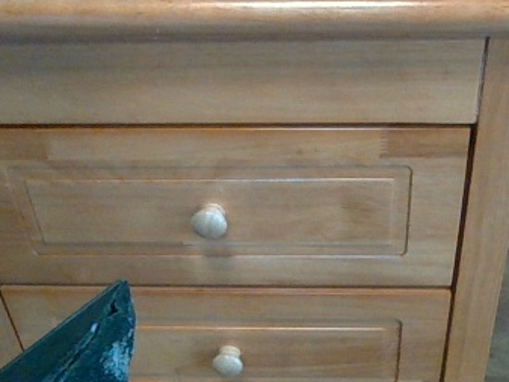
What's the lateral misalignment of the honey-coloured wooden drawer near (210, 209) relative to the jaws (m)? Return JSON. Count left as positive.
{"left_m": 0.091}
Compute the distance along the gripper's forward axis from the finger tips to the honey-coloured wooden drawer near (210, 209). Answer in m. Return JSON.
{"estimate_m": 0.285}
